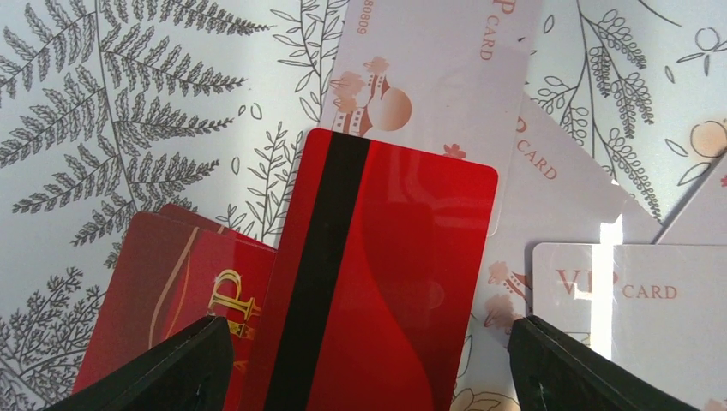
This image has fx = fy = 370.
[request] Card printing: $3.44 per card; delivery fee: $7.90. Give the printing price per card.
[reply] $3.44 per card
[request] Determine how far the end effector tips are from the gold-lettered red card @ (171, 300). Use cm. Roughly is fine.
[reply] 6 centimeters.
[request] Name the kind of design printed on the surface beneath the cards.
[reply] Ferns and leafy plants
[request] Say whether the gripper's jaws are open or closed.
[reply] The gripper's jaws are open.
[request] What translation of the gripper, in its own frame, lands the fingertips on the patterned cloth @ (104, 104), in cm? Roughly is fine.
[reply] Left by 8 centimeters, up by 5 centimeters and forward by 4 centimeters.
[request] displacement to the red striped card @ (377, 282), fingertip origin, gripper axes
Use cm. Roughly is fine.
[reply] Right by 0 centimeters, up by 1 centimeter and forward by 1 centimeter.
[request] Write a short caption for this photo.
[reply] Assorted cards on a plant-patterned surface
